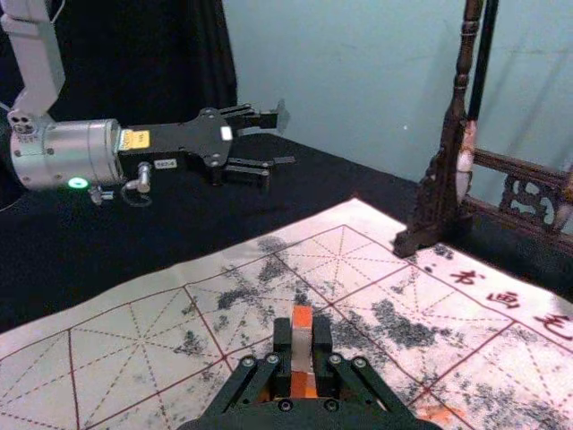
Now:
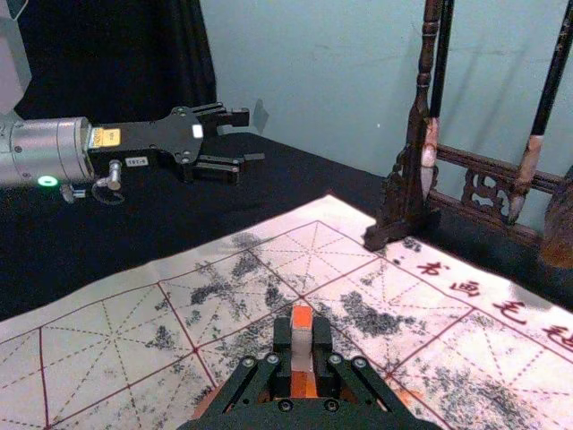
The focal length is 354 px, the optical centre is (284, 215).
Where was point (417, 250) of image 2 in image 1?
[449, 257]
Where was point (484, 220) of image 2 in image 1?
[525, 229]
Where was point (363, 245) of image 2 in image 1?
[392, 252]
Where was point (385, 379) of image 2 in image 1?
[423, 394]
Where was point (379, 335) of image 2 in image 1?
[414, 347]
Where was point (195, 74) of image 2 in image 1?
[216, 75]
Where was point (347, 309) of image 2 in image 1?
[379, 318]
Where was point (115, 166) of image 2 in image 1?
[145, 168]
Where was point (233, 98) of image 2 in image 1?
[254, 99]
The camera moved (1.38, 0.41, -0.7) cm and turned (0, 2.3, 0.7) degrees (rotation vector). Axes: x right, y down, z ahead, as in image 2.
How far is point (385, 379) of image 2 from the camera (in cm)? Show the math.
Match in image 1: (423, 394)
Lens distortion: small
With the camera's turn undone = (423, 394) rotated by (0, -2.3, -0.7) degrees = (409, 390)
Shift in x = 409 − 385 = 24 px
Pixels from centre = 409 − 284 = 125 px
Depth = (focal length × move right − pixels from centre × move ahead) ÷ shift = (354 × 1.38 − 125 × (-0.7)) ÷ 24 = (488.52 − (-87.5)) ÷ 24 = 576.02 ÷ 24 = 24.0 cm
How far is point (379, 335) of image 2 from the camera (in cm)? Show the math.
Match in image 1: (414, 347)
Lens distortion: small
With the camera's turn undone = (414, 347) rotated by (0, -2.3, -0.7) degrees = (400, 344)
Shift in x = 400 − 379 = 21 px
Pixels from centre = 400 − 284 = 116 px
Depth = (focal length × move right − pixels from centre × move ahead) ÷ shift = (354 × 1.38 − 116 × (-0.7)) ÷ 21 = (488.52 − (-81.2)) ÷ 21 = 569.72 ÷ 21 = 27.1 cm
